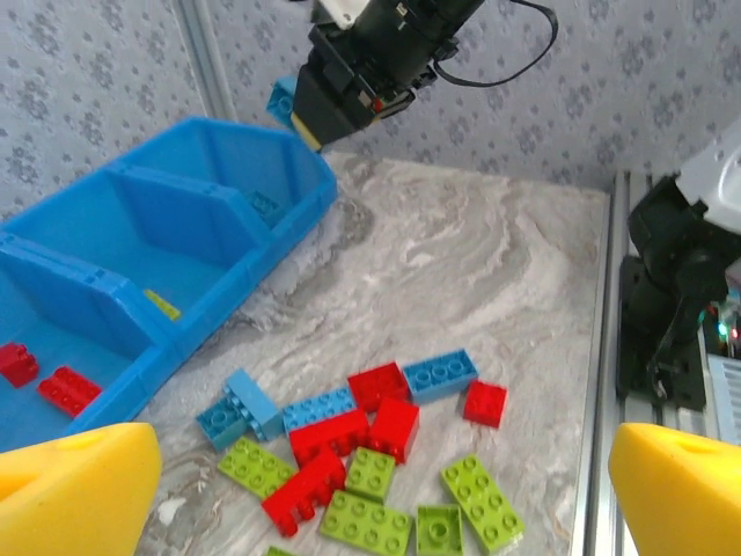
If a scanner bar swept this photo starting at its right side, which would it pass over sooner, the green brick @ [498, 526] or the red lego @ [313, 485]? the green brick
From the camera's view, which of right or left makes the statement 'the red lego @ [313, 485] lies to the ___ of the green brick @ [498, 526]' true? left
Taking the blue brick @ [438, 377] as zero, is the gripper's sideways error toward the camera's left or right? left
